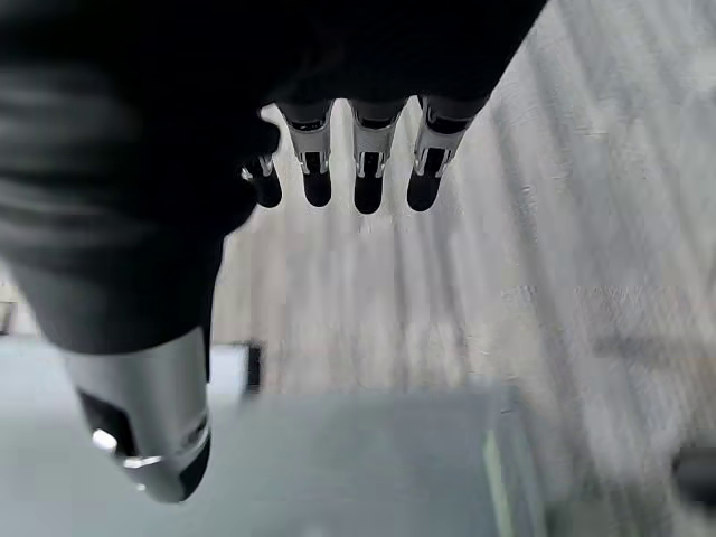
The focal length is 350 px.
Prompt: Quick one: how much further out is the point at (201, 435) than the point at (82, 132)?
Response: 1.1 inches

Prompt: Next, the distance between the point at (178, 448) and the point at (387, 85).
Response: 3.2 inches

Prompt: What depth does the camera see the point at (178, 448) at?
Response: 2.5 inches

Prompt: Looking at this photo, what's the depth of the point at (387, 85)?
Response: 3.0 inches

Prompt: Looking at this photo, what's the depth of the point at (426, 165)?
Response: 5.9 inches

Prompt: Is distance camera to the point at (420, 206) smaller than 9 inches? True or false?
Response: true

